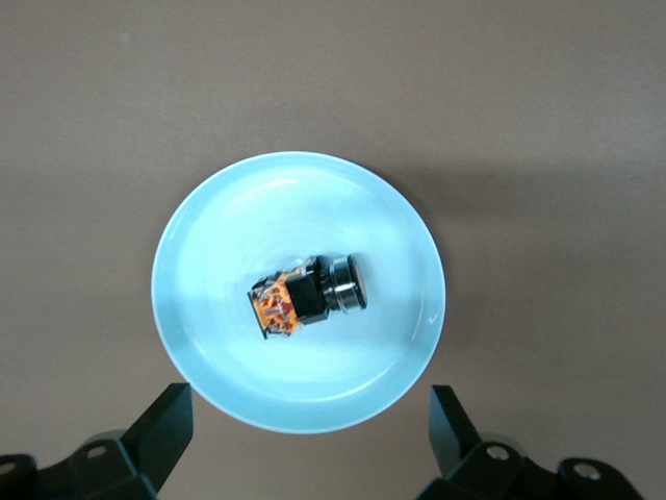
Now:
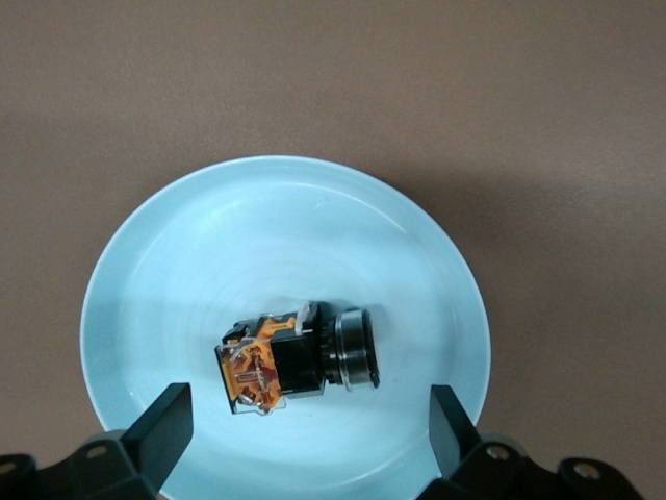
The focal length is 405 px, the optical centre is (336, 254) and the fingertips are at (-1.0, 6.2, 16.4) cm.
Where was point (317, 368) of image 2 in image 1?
[320, 298]
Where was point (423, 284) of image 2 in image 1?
[395, 239]
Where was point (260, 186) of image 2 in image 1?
[265, 177]
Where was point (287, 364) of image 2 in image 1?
[299, 297]
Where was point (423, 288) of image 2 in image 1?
[395, 242]
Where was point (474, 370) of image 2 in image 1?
[435, 302]
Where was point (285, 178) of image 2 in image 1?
[282, 168]
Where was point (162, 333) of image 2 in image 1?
[208, 293]
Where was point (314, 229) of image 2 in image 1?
[308, 203]
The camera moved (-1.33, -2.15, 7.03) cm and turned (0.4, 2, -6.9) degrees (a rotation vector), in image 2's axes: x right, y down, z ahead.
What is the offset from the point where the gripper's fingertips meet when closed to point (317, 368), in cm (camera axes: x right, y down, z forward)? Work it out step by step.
In image 1: (320, 298)
Lens distortion: small
With the camera's turn undone = (320, 298) rotated by (-0.4, -2, 6.9) degrees = (300, 298)
Parallax in y = 298 - 368 = -70 px
Pixels from centre = 298 - 254 = 44 px
Depth = (focal length * move down - pixels from centre * move ahead) / parallax = (405 * (-2.15) - 44 * 7.03) / (-70) = (-870.75 - 309.32) / (-70) = -1180.07 / (-70) = 16.9 cm
Right of the camera = (x - centre x) * depth / focal length = (317 - 336) * 16.9 / 405 = -0.8 cm
Down from the camera = (y - centre y) * depth / focal length = (368 - 254) * 16.9 / 405 = 4.8 cm
From the fingertips = (right, down, depth) - fingertips = (-0.8, 4.8, 16.9) - (-1.0, 6.2, 16.4) = (0.2, -1.4, 0.5) cm
Is that point where the fingertips would close? maybe
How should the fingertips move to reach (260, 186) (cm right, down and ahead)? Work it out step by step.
In image 1: (265, 177)
Lens distortion: small, but the parallax is too slight for a reliable depth
Depth ~ 17.7 cm
Right of the camera = (x - centre x) * depth / focal length = (260 - 336) * 17.7 / 405 = -3.3 cm
Down from the camera = (y - centre y) * depth / focal length = (186 - 254) * 17.7 / 405 = -3.0 cm
From the fingertips = (right, down, depth) - fingertips = (-3.3, -3.0, 17.7) - (-1.0, 6.2, 16.4) = (-2.3, -9.2, 1.3) cm
Is that point where the fingertips would close? no
